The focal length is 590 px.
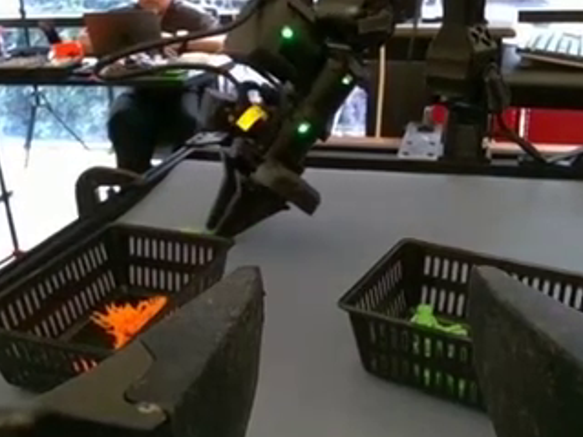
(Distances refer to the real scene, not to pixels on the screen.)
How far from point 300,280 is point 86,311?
0.172 m

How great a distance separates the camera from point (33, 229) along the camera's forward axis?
8.741ft

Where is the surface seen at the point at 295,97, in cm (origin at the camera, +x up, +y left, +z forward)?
(11.2, -0.4, 54.4)

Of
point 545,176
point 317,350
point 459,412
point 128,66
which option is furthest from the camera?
point 128,66

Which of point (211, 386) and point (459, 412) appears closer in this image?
point (211, 386)

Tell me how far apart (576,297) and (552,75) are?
2.615 feet

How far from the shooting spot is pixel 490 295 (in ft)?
0.326

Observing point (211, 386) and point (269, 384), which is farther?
point (269, 384)

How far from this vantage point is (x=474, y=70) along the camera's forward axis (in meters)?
0.673

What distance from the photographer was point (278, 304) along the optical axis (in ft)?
1.536

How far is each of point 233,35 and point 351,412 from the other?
341 mm

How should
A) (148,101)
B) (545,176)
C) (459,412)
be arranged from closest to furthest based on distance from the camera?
(459,412), (545,176), (148,101)

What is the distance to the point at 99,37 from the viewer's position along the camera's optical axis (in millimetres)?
2390

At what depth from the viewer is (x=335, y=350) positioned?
413mm

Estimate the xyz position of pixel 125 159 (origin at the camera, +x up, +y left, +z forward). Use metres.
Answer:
(0.276, 0.779, 2.786)

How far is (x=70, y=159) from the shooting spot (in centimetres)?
354.5

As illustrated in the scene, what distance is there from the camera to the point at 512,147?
78.6 cm

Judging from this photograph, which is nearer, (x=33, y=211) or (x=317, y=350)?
(x=317, y=350)

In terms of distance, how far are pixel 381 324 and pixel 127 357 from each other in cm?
30.2

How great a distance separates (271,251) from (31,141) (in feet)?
10.912

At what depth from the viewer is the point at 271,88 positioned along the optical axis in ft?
1.842

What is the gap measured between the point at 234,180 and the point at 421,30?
0.659m

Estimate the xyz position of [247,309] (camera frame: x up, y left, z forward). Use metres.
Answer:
(-0.014, 0.007, 0.091)
